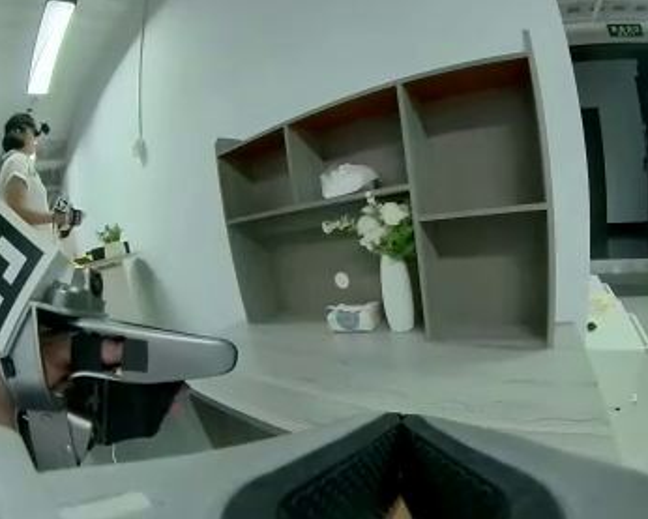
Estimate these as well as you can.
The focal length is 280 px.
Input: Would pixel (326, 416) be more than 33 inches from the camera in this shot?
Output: nope
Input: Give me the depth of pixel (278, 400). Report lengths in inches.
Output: 19.0
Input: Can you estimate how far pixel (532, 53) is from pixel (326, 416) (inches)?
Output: 27.6
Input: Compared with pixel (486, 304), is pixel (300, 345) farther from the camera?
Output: yep
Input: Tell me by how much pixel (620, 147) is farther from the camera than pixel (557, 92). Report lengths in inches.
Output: 66.2
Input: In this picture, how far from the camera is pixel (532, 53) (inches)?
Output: 13.5
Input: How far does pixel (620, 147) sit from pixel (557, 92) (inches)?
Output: 141.2
